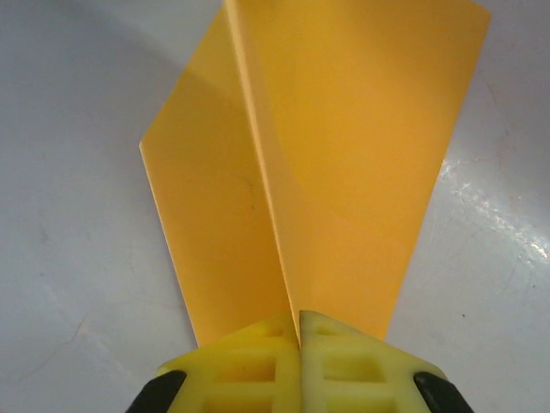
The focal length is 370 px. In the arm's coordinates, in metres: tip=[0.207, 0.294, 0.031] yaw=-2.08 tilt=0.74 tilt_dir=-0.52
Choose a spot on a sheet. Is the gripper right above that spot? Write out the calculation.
Sheet: pixel (353, 144)
Where the gripper would land: (298, 326)
Error right in the image ≈ 0.019 m
Error up in the image ≈ 0.060 m
Image right, in the arm's axes = (cos(yaw), sin(yaw)) = (cos(-2.08), sin(-2.08)) = (-0.487, -0.873)
Image up, in the arm's axes = (-sin(yaw), cos(yaw)) = (0.873, -0.487)
Move = error right * image right + error up * image up = 0.019 * (-0.487, -0.873) + 0.060 * (0.873, -0.487) = (0.043, -0.046) m
Target = tip + move = (0.207, 0.294) + (0.043, -0.046) = (0.250, 0.248) m
Length of the move = sqrt(0.043^2 + (-0.046)^2) = 0.063 m
Lined up (within 0.02 m)? 0.063 >= 0.02, so no
